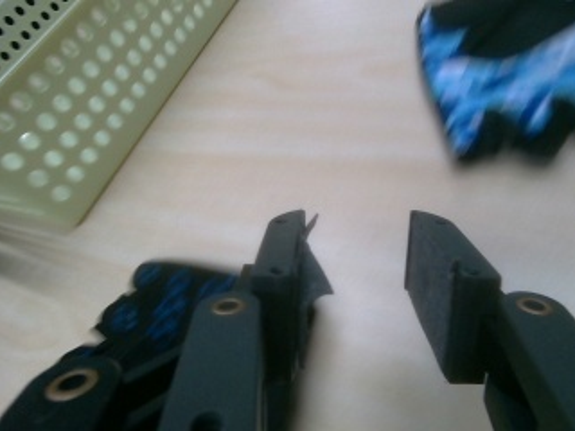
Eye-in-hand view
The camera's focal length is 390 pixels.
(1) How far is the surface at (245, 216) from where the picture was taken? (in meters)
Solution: 0.200 m
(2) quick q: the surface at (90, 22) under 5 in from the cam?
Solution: no
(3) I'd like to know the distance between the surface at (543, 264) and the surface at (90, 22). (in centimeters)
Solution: 28.0 cm
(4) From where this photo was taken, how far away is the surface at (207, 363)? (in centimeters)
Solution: 5.7 cm
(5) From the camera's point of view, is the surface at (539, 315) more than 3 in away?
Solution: no
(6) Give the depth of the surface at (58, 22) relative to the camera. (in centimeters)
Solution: 23.9 cm
